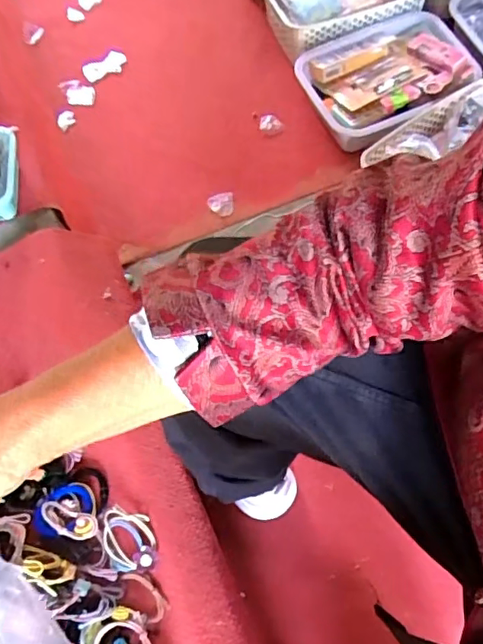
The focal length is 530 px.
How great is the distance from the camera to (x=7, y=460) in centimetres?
23.7

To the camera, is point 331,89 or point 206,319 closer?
point 206,319

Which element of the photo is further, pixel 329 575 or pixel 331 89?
pixel 331 89

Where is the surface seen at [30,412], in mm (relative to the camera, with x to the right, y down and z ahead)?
(-95, 42, 242)

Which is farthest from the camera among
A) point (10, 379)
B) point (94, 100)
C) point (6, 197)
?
point (94, 100)

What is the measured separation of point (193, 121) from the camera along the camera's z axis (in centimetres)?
102.3

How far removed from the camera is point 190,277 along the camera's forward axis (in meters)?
0.281

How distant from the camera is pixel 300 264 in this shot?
0.277 metres

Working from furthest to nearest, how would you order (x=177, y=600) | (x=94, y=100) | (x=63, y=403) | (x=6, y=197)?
(x=94, y=100)
(x=6, y=197)
(x=177, y=600)
(x=63, y=403)

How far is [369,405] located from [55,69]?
1.078 m

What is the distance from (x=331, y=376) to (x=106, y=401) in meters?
0.149

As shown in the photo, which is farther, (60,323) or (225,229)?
(225,229)

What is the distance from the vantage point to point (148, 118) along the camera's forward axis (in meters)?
1.028

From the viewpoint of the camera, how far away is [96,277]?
2.230ft

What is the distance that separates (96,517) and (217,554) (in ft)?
0.443

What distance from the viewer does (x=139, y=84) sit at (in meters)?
1.080

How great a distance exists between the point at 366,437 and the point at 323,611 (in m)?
0.440

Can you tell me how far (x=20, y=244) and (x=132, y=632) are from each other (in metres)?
0.480

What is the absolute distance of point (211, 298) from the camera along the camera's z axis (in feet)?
0.881

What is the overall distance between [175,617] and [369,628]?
0.925 ft

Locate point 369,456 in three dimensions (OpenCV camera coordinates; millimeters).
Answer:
(85, 90, 339)

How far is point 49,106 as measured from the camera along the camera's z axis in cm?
105.9

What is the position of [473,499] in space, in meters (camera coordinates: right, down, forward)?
(0.122, 0.093, 0.265)
